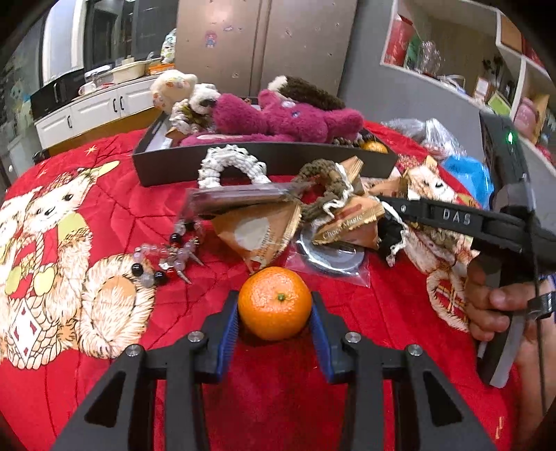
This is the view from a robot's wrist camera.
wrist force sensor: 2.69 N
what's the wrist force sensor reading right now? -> 2.69 N
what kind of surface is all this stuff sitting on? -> it's on a table covered with a red cloth that has teddy bears printed on it.
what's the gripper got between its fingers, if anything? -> an orange citrus fruit
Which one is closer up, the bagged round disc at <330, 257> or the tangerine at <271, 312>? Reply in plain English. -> The tangerine is closer to the camera.
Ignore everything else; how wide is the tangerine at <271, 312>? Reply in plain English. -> It measures about 0.036 m.
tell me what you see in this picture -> a black gripper is at an orange citrus fruit on a red patterned tablecloth, with small wrapped items, beaded jewelry and a dark tray of plush toys behind it, and a person's hand on a black handle at the right.
